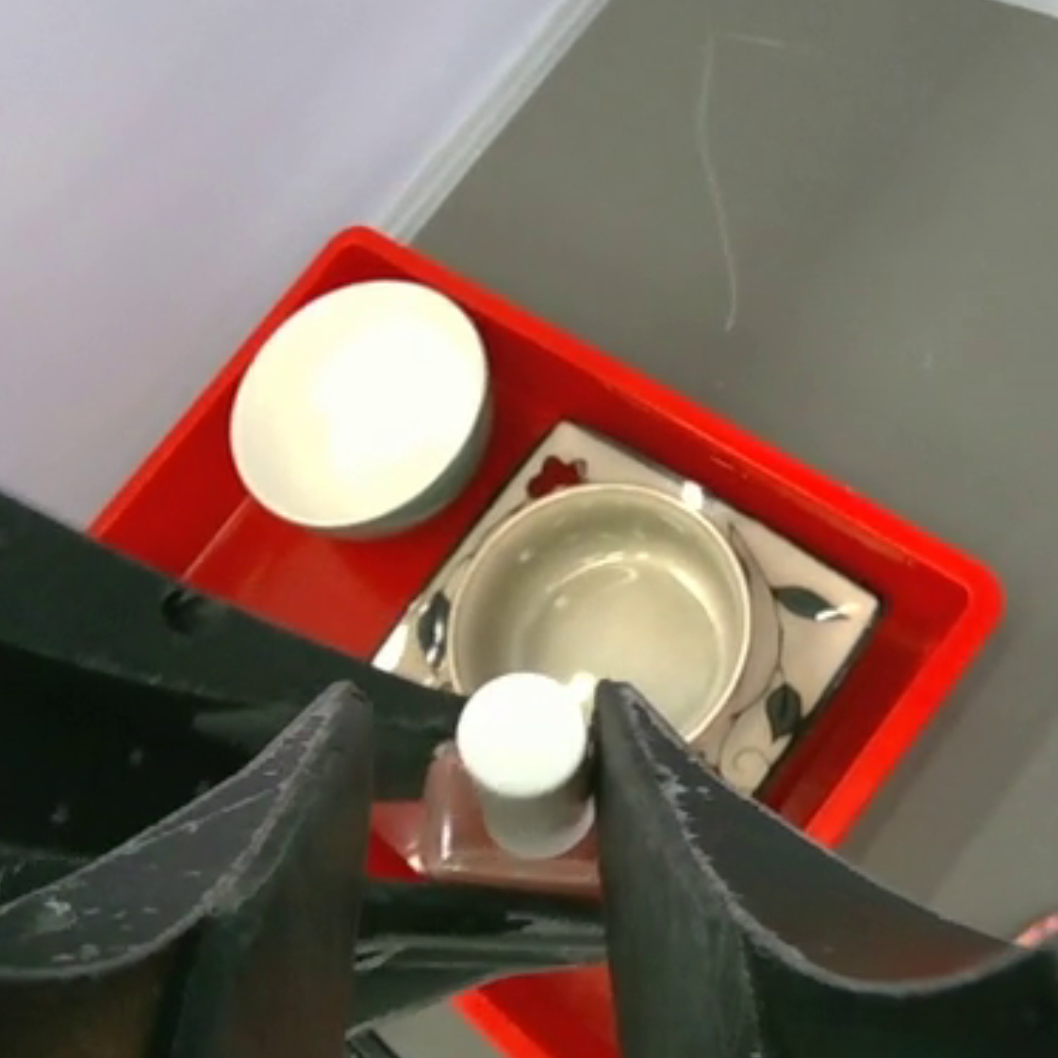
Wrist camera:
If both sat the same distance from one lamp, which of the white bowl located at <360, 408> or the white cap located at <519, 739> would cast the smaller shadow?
the white cap
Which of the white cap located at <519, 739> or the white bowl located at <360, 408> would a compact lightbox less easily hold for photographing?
the white bowl
